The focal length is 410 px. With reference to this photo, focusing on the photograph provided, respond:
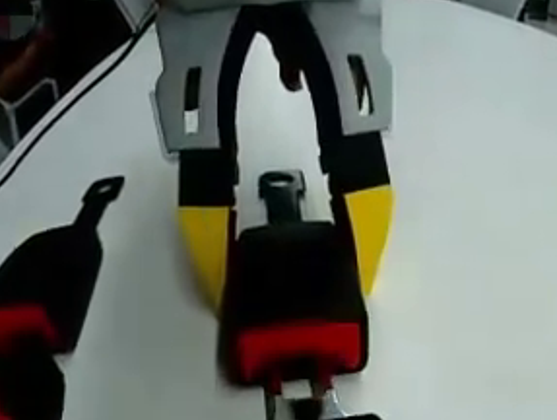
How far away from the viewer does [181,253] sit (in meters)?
0.216

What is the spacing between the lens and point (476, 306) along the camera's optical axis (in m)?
0.169

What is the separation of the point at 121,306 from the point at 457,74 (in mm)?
477

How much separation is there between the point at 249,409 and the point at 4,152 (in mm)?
464

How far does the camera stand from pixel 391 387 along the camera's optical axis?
140mm

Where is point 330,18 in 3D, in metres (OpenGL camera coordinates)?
(0.019, 0.078, -0.152)

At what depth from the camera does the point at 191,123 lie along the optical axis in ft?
0.521

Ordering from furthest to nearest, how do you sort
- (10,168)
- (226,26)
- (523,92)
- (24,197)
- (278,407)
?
(523,92), (10,168), (24,197), (226,26), (278,407)

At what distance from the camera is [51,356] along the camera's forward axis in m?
0.152

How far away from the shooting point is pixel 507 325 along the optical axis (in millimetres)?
158

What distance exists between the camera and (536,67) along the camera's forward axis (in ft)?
1.837

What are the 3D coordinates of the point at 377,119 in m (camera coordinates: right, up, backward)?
(0.038, 0.037, -0.159)

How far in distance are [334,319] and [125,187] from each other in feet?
0.681

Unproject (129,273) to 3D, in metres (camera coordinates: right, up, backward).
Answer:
(-0.080, -0.031, -0.207)

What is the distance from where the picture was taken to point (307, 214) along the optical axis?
0.772 ft

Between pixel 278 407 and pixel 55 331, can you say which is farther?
pixel 55 331

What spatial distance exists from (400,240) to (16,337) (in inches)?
7.67

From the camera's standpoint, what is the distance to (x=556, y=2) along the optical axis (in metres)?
4.058

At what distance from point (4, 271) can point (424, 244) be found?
0.700 ft

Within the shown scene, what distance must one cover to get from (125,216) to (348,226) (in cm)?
15.4

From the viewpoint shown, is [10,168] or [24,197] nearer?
[24,197]

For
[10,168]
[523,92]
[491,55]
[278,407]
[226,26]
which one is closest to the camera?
[278,407]

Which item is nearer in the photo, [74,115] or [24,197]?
[24,197]
